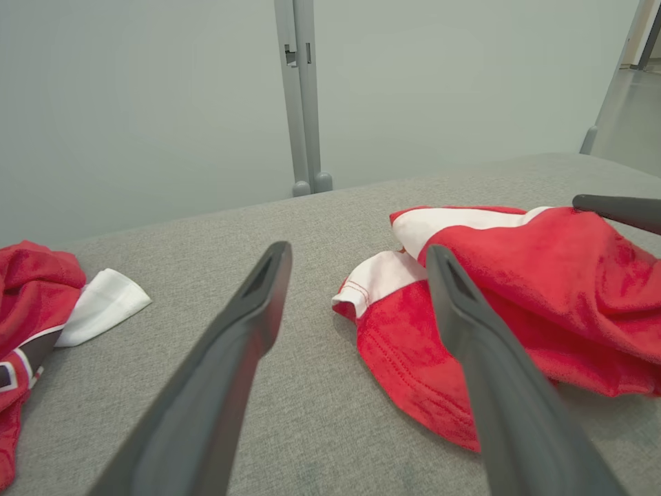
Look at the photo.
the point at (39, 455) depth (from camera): 17.4 centimeters
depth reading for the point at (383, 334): 20.5 centimeters
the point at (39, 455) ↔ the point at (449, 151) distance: 87.5 centimeters
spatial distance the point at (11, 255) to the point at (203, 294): 11.9 centimeters
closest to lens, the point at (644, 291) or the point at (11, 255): the point at (644, 291)
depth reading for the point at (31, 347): 19.6 centimeters
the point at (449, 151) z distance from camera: 83.3 centimeters
